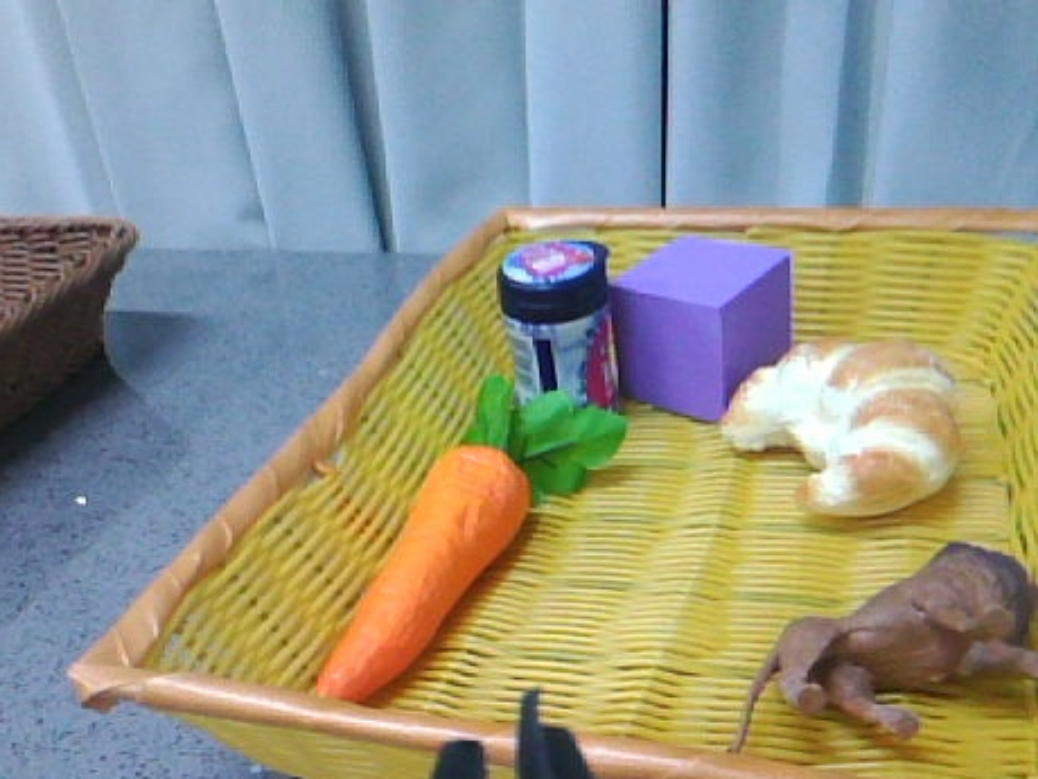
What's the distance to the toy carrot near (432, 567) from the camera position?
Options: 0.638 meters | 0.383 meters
0.383 meters
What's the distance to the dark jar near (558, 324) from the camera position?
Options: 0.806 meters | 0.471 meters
0.471 meters
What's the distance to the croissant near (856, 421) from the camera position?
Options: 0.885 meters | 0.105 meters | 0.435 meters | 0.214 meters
0.435 meters
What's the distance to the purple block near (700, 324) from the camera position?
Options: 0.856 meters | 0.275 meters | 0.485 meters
0.485 meters
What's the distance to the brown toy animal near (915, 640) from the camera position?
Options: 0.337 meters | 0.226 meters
0.337 meters
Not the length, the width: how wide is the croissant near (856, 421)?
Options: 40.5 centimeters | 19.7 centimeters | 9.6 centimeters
9.6 centimeters
